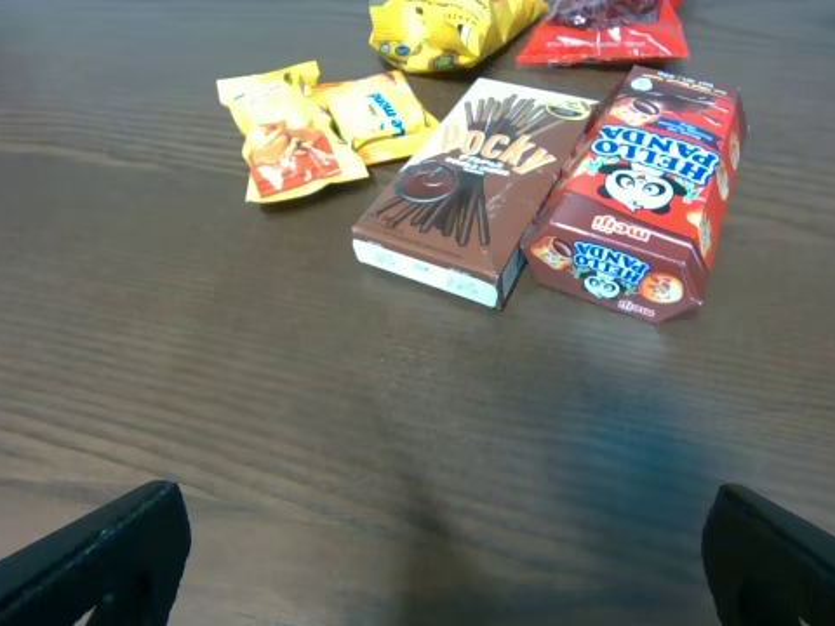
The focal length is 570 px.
Which direction and how far sideways to align the fingertips with the yellow-orange packet at pixel (373, 105), in centimetres? Answer in a sentence. Answer: The side offset from the fingertips to the yellow-orange packet at pixel (373, 105) works out to 3.9cm to the left.
How do I reposition the tool tip sideways and up or down so it's aimed at the yellow cracker packet at pixel (434, 35), in centimetres? Answer in a sentence. Answer: To aim the arm at the yellow cracker packet at pixel (434, 35), jog it 0.4cm to the left and 7.3cm up.
Fingertips to the brown Pocky box at pixel (439, 232), what's the distance, in centimetres? Answer in a sentence. Answer: The Euclidean distance from the gripper fingertips to the brown Pocky box at pixel (439, 232) is 18.2cm.
Work out how far left or right the Hello Panda box at pixel (620, 244) is from the claw. Answer in centimetres. Answer in a sentence. Answer: Relative to the jaws, the side-to-side position of the Hello Panda box at pixel (620, 244) is 7.5cm to the right.
Suppose you drive the end effector forward by 10cm. Would you still come up short of the Hello Panda box at pixel (620, 244)? (yes/no) Answer: yes
How far is the yellow cracker packet at pixel (434, 35) in front of your fingers, counting only the direction they point, in centimetres? Answer in a sentence. Answer: In the pointing direction, the distance still to close between the jaws and the yellow cracker packet at pixel (434, 35) is 32.6cm.
